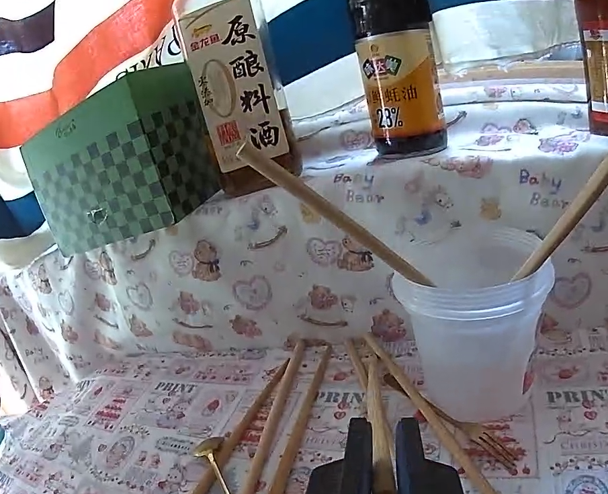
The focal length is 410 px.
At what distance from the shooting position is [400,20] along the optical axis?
27.0cm

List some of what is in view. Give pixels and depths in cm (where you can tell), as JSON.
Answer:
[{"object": "gold fork", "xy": [490, 442], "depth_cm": 21.2}, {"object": "green checked box", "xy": [121, 173], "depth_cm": 32.4}, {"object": "clear plastic cup", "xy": [470, 341]}]

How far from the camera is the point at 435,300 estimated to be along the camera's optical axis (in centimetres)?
20.5

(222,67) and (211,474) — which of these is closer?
(211,474)

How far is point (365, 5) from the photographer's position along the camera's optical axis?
0.899 feet

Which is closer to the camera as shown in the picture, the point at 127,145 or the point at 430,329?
the point at 430,329

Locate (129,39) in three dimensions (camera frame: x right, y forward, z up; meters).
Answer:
(-0.206, 0.398, 0.240)

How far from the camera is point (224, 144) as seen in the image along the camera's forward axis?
1.071ft

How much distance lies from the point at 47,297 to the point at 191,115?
30.2 cm

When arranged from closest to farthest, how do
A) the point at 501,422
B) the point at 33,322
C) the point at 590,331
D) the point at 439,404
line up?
the point at 501,422 < the point at 439,404 < the point at 590,331 < the point at 33,322

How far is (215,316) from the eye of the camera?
38.1 cm

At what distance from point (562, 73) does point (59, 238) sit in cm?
53.7

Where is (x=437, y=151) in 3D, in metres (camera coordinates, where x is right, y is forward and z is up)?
(0.099, 0.300, 0.076)

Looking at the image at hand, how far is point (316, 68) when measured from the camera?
0.349 m

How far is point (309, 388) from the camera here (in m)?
0.311

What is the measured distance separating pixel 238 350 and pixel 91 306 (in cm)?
19.6

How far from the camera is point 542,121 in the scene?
1.056 feet

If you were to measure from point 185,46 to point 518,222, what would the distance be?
0.290 meters
